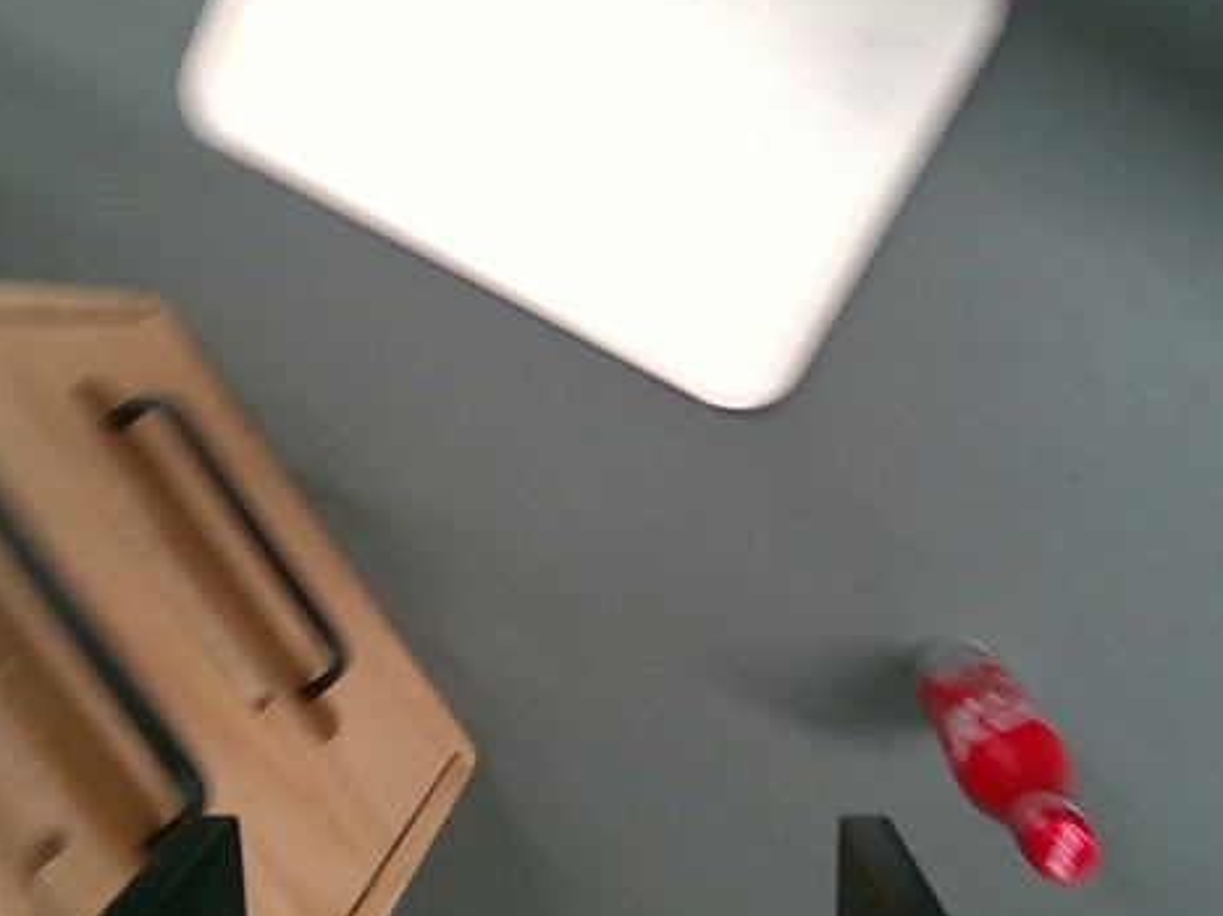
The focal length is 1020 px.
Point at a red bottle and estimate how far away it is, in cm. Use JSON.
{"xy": [1009, 762], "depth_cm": 46.7}
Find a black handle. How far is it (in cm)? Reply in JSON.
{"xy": [150, 402], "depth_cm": 50.0}
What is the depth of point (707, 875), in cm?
62.7
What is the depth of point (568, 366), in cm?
58.6
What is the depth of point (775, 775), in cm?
61.1
